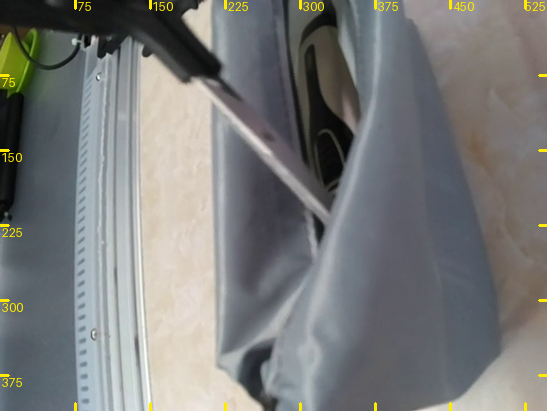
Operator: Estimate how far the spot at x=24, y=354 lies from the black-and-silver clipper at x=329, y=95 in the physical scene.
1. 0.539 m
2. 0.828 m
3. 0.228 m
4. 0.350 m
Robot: 1
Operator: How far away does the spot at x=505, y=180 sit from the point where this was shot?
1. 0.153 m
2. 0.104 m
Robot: 1
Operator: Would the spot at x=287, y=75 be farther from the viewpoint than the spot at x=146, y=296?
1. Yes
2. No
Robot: 2
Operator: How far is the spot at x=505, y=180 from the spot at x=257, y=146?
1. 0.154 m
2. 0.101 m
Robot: 2
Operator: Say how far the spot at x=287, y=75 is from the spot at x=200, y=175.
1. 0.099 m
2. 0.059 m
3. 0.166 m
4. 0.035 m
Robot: 3
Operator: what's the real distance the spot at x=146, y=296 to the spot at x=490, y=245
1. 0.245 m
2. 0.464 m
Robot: 1
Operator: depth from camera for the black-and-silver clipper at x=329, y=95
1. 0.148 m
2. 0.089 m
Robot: 1
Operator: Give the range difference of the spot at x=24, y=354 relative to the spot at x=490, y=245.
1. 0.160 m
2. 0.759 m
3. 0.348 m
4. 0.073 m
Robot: 3
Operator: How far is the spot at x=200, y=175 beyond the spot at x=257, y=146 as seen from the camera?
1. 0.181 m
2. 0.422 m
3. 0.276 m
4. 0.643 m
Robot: 1
